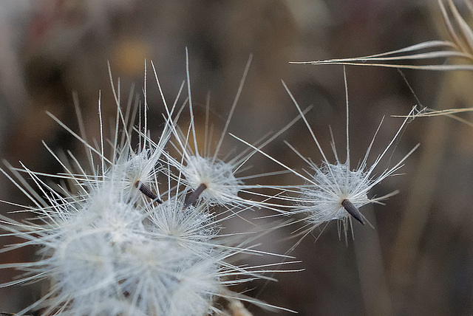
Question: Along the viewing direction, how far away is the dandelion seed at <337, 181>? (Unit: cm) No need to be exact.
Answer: Roughly 7cm from the viewpoint.

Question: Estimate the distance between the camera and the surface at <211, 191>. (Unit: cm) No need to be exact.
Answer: Looks like 7cm.

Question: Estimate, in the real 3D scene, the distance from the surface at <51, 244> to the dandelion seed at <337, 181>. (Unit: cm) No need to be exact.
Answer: I'd say 3cm.

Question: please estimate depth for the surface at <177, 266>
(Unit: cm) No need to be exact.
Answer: Somewhere near 6cm.

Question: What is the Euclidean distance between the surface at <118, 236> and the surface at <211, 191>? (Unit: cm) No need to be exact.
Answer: Looks like 1cm.

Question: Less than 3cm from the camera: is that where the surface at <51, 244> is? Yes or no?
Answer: no

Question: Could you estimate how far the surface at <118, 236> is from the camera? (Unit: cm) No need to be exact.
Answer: The depth is 6cm.

